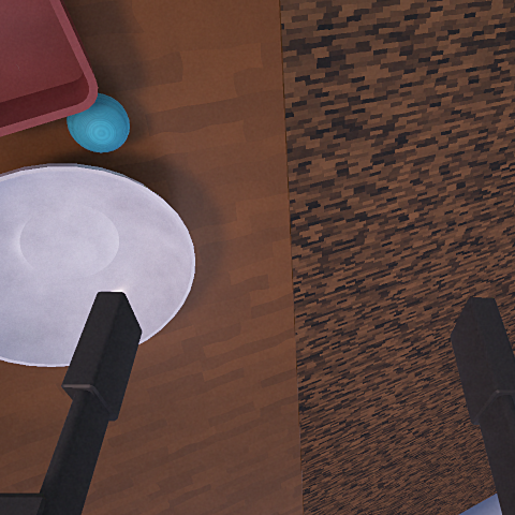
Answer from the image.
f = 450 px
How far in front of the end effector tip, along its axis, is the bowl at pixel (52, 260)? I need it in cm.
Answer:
19.0 cm
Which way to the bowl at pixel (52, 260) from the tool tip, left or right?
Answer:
left
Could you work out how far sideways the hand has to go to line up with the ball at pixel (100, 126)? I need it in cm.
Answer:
left 14.4 cm
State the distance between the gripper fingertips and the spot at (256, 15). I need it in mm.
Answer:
316 mm
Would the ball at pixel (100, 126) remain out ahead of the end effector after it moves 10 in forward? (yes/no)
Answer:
no
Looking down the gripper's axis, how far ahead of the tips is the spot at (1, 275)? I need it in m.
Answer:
0.168 m
